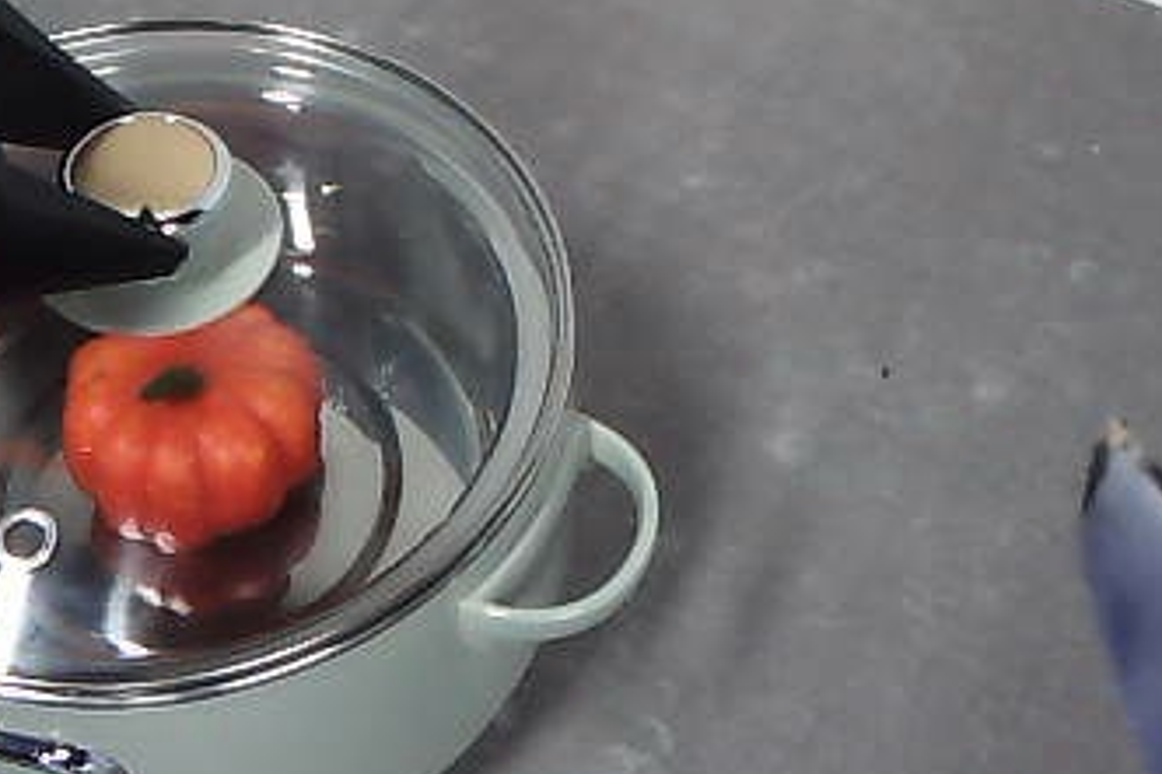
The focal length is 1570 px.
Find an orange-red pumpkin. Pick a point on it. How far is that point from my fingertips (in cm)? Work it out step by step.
Where the fingertips would meet: at (537, 481), depth: about 13.4 cm
Orange-red pumpkin: at (190, 422), depth: about 47.0 cm
Ahead = object depth - fingertip depth = 47.0 - 13.4 = 33.6 cm
Right of the fingertips: about -10.4 cm
Down from the fingertips: about 4.7 cm
Total distance = sqrt(ahead^2 + right^2 + down^2) = sqrt(33.6^2 + (-10.4)^2 + 4.7^2) = 35.5 cm
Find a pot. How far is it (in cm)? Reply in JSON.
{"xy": [299, 747], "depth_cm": 41.7}
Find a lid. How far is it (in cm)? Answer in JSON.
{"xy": [407, 250], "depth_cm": 54.2}
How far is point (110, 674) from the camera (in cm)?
38.7
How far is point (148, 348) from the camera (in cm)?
48.4
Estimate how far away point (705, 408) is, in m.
0.62
